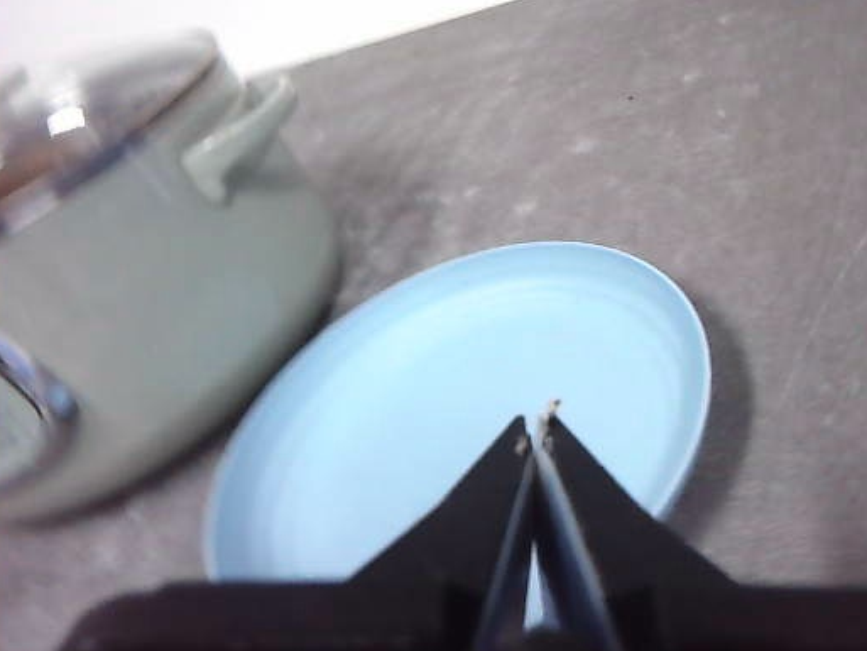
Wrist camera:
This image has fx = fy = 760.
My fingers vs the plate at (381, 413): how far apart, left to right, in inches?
Maybe 2.6 in to the left.
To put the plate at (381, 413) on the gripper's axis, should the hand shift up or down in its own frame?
It's down.
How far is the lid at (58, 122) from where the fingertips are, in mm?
Close to 436 mm.
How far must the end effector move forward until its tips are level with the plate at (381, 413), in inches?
Approximately 6.9 in.
